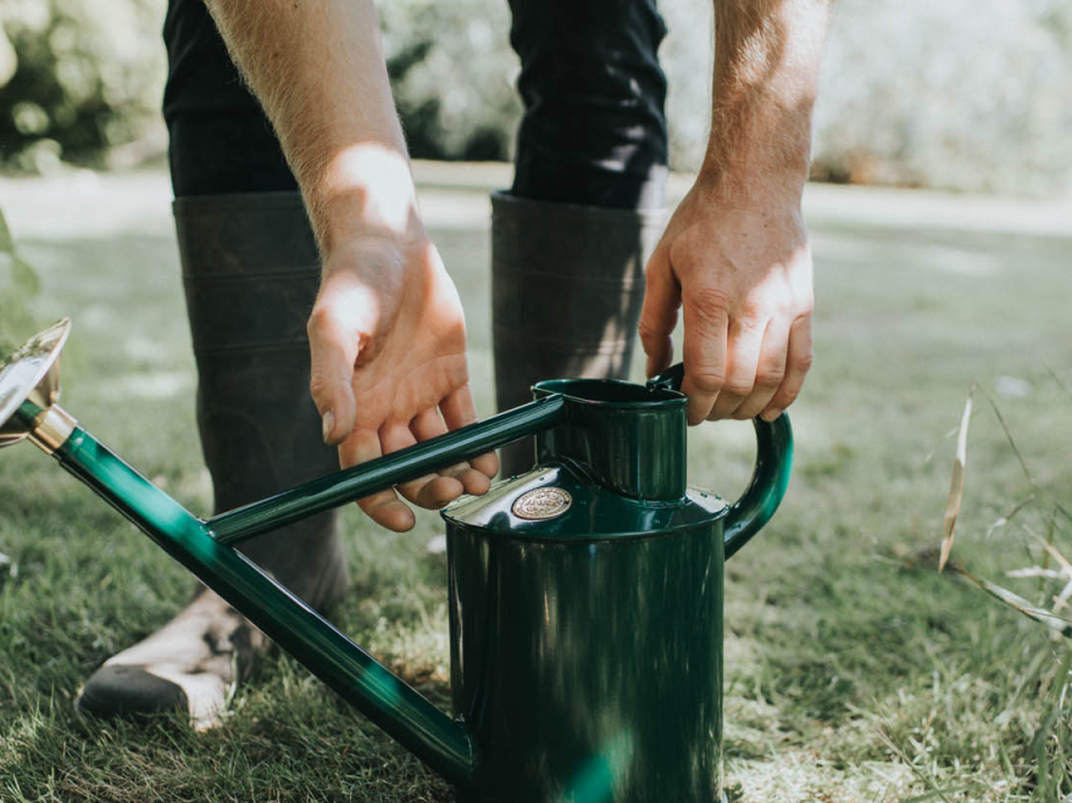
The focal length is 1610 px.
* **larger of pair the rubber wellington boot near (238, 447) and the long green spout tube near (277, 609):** rubber wellington boot
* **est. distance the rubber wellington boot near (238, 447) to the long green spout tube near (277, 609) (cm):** 35.2
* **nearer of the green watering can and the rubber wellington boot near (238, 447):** green watering can
